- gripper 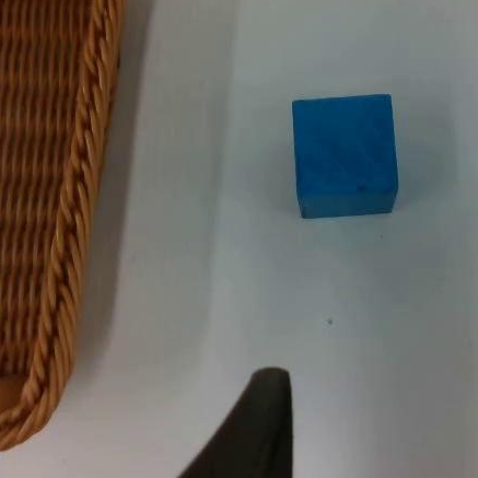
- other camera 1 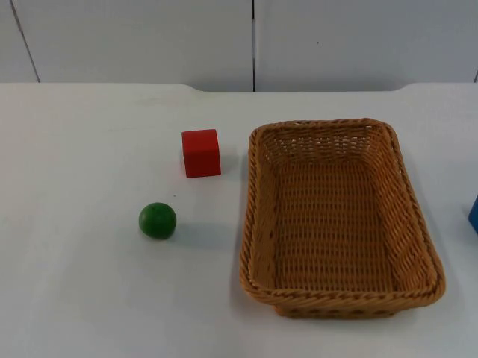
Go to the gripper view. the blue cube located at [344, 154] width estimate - 48 millimeters
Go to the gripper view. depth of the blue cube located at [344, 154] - 321 millimeters
